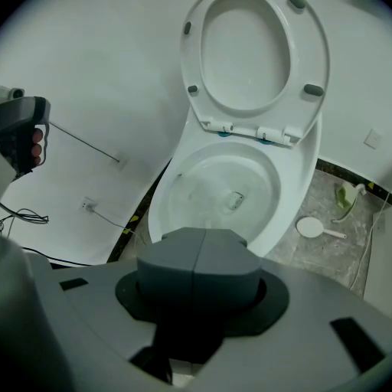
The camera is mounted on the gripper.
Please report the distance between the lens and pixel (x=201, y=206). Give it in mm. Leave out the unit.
429

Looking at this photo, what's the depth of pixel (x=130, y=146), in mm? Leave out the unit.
664

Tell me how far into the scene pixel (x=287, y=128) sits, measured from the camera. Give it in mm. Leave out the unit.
201

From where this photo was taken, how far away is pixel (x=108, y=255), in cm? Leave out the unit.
71.8

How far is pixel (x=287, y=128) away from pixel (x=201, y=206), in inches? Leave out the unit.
14.3

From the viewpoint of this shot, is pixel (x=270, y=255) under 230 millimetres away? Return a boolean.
false

